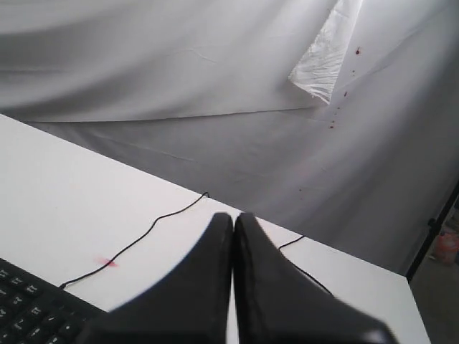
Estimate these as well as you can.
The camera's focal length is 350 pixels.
Which way is the keyboard at column 40, row 313 from the gripper, left or right? Left
Determine if the end effector, advanced 8.5 cm along its pointing direction, would still be short of the keyboard at column 40, row 313. (Y/N) Y
